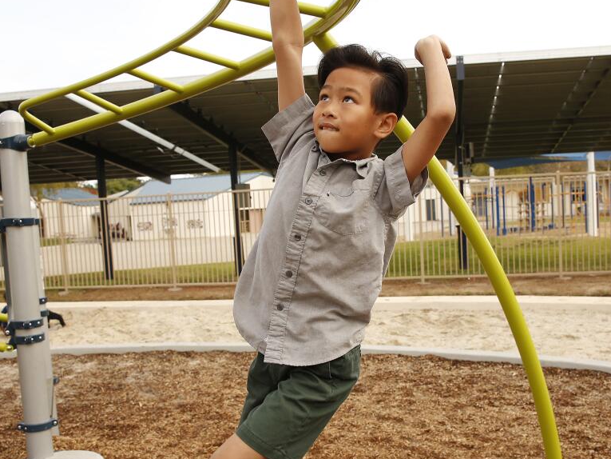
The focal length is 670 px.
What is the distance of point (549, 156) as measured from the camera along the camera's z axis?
19915 mm

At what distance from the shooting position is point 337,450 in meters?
3.39

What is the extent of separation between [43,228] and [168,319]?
5.65m

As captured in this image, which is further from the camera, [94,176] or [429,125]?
[94,176]

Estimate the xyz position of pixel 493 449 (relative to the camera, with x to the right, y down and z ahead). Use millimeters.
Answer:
(954, 1110, 3339)

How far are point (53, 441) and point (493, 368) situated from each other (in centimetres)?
302

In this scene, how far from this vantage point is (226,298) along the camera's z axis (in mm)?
10576

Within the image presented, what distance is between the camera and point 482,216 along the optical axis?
11387mm

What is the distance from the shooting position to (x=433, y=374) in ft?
15.9

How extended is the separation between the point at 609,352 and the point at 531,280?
5435mm

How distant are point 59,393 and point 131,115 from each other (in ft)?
9.31

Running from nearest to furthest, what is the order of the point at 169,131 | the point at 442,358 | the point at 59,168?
the point at 442,358, the point at 169,131, the point at 59,168

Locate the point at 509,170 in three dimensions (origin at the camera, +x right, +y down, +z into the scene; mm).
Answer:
(19217, -5511, 62822)

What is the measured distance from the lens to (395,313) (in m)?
7.74

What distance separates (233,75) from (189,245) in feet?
33.6

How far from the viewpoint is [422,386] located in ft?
14.9

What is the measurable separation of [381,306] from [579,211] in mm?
4511

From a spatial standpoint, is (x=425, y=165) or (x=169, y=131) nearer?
(x=425, y=165)

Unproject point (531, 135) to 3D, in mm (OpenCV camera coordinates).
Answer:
(5376, -2230, 15906)

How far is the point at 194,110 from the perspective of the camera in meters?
12.4

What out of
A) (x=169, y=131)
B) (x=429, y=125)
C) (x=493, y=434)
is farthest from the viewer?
(x=169, y=131)

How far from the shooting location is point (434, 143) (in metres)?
1.62

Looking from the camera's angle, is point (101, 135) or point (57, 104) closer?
point (57, 104)
